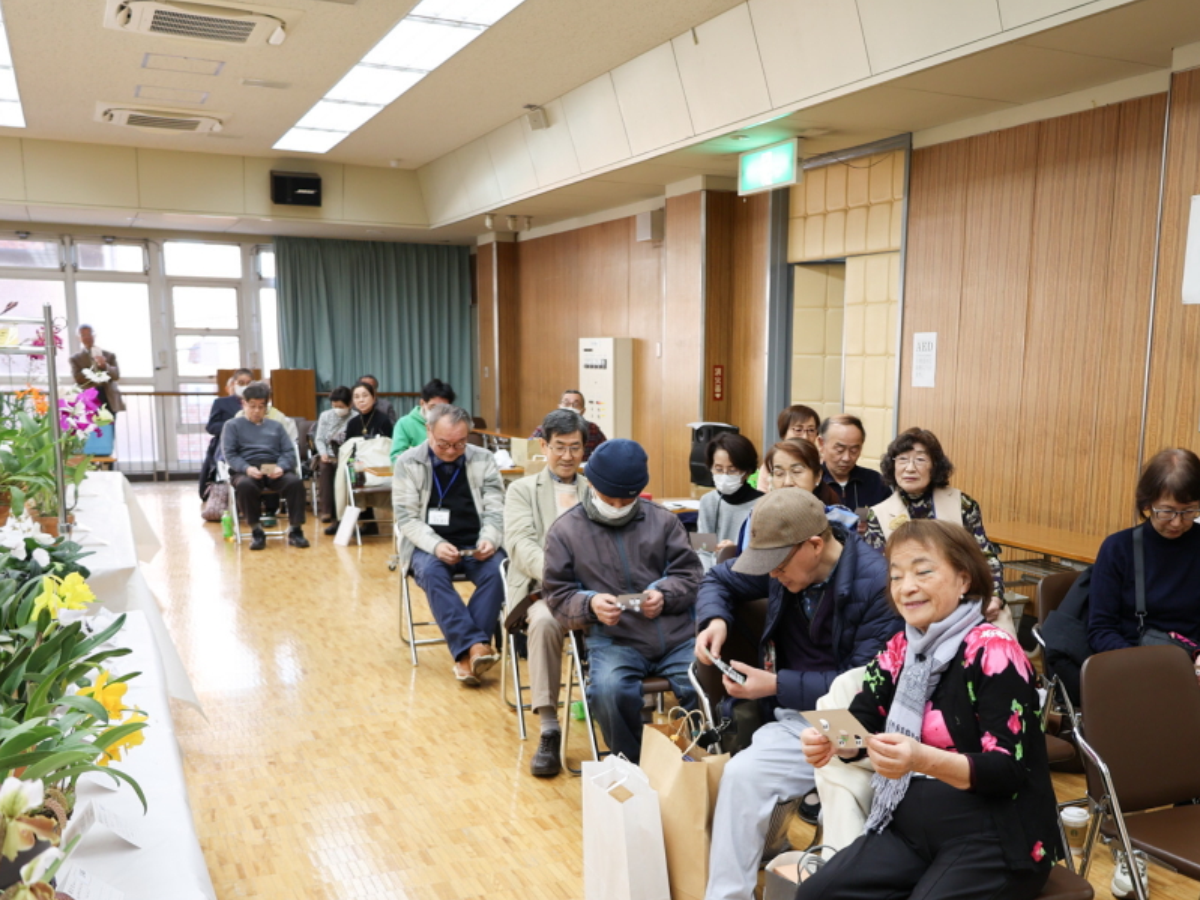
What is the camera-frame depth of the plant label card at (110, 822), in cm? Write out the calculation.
Edge pixels: (61, 836), (143, 841)
Real size parallel to the image plane ≈ 15.1 cm
Apparent size = √((143 - 61)² + (841 - 836)²) = 82 px
Focal length ≈ 1180 px
Distance from the camera = focal length × real size / apparent size = 1180 × 15.1 / 82 = 217.3 cm
